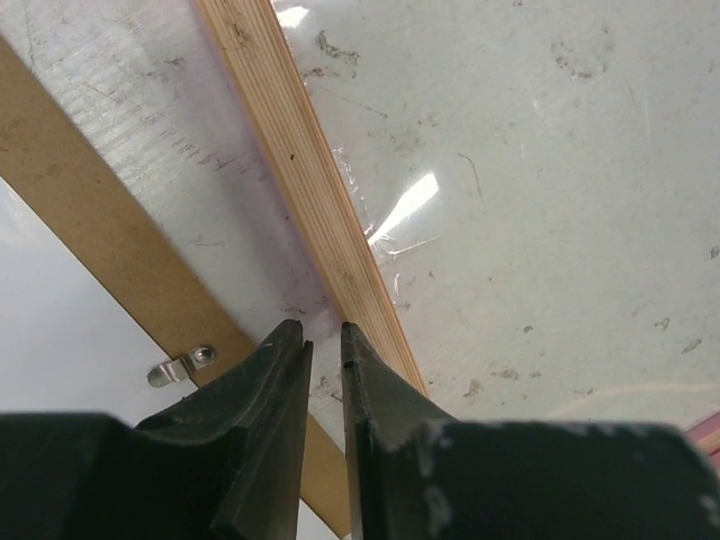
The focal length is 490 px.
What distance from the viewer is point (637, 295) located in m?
0.212

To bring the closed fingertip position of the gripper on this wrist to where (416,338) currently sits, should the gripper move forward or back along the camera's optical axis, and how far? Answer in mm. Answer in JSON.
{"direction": "forward", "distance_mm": 36}

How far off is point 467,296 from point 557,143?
6.4 centimetres

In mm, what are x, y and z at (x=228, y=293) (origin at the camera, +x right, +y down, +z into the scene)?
(-43, 8, 158)

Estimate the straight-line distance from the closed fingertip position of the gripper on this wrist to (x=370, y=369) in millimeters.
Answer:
49

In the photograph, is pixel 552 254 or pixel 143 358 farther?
pixel 552 254

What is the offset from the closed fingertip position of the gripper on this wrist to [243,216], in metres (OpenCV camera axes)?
(-0.025, -0.036, 0.004)

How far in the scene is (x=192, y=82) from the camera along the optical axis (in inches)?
5.42

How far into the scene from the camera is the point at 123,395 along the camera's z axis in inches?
6.13

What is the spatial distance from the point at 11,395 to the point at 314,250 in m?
0.105

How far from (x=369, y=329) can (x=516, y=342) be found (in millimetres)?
67

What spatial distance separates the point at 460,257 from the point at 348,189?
0.050 m

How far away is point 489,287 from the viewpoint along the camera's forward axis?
0.188m

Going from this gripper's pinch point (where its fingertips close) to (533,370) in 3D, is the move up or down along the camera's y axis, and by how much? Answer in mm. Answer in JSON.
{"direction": "down", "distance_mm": 23}

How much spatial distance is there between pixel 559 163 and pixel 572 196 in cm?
1.4

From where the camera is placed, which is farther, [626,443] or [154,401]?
[154,401]

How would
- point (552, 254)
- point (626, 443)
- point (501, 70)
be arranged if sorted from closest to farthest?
point (626, 443)
point (501, 70)
point (552, 254)

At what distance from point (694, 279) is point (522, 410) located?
96 mm

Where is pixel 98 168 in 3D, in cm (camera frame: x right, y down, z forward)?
(-7.5, -2.9, 13.5)

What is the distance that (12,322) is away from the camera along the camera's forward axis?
14.0cm

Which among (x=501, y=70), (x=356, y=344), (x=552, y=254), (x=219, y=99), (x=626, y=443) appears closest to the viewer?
(x=626, y=443)

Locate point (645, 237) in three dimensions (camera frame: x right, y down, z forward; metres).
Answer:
(0.117, -0.013, 0.204)

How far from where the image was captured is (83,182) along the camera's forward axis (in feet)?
0.443

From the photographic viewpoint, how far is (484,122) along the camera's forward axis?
0.168 meters

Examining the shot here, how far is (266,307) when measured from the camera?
16.3cm

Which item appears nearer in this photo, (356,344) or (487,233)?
(356,344)

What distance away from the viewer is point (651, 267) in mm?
209
